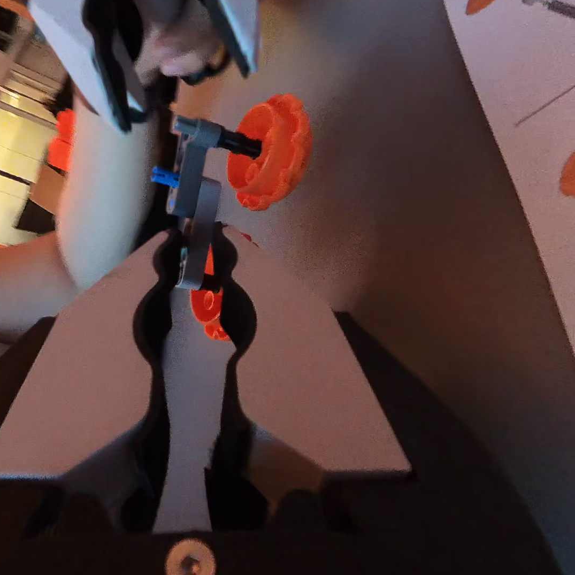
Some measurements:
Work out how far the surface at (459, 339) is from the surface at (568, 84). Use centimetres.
6.3 cm
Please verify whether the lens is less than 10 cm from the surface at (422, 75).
no
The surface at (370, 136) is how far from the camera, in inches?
6.8 in
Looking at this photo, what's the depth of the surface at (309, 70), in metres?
0.237 m
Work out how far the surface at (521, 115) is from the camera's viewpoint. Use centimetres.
11.9 cm
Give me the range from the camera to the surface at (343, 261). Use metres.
0.165 m
